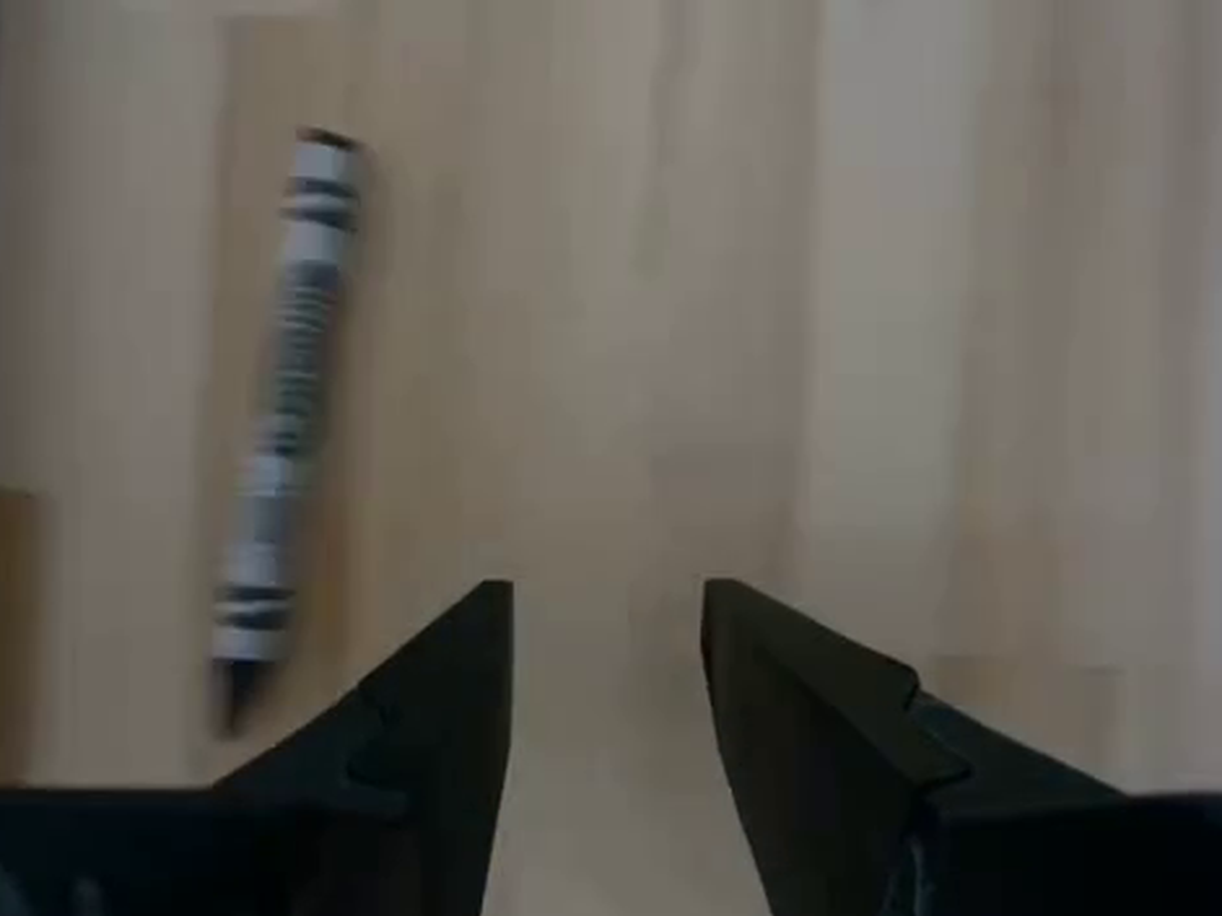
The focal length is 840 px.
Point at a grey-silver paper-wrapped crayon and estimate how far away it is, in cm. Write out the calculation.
Position in the image: (252, 600)
Opposite edges: (233, 731), (333, 135)
Apparent size = √((333 − 233)² + (731 − 135)²) = 604 px
Real size ≈ 9.2 cm
Depth = focal length × real size ÷ apparent size = 840 × 9.2 ÷ 604 = 12.8 cm
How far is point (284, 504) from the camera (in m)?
0.125
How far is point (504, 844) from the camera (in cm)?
12.6
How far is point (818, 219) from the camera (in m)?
0.123
